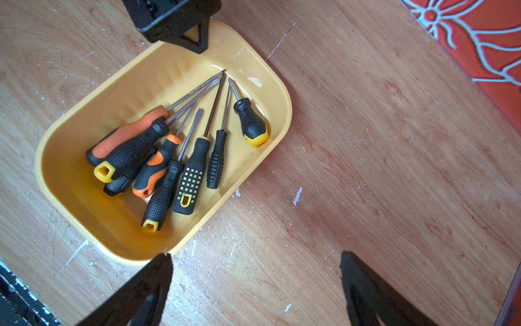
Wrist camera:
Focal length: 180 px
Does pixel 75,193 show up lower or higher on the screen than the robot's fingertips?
higher
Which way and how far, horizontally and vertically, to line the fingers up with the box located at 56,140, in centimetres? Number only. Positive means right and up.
-20, +2
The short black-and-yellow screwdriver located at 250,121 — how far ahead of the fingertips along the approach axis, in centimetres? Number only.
19
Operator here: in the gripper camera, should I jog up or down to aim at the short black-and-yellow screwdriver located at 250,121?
up
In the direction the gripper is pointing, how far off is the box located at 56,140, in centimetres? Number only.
11
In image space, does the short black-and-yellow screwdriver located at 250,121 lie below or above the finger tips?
above
